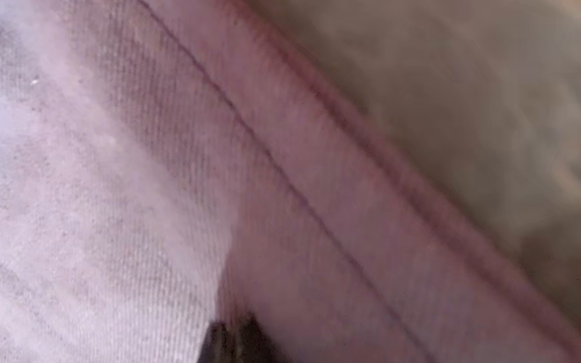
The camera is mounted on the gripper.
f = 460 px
Kindly provide the distance between the stitched cloth at (73, 116) and the spot at pixel (42, 156). (Unit: cm)
1.5 cm

Is the spot at pixel (204, 14) at less than 5 cm from the camera?
Nope

What's the distance from my viewpoint to the spot at pixel (566, 242) (cm)?
7.2 cm

Now find how far the spot at pixel (566, 242) is from the spot at pixel (365, 144). (Unit: cm)
2.9 cm

How far does the camera sit from the stitched cloth at (73, 116) (cm)?
9.4 cm

Is the spot at pixel (308, 325) more than 4 cm from where the picture was taken?
Yep

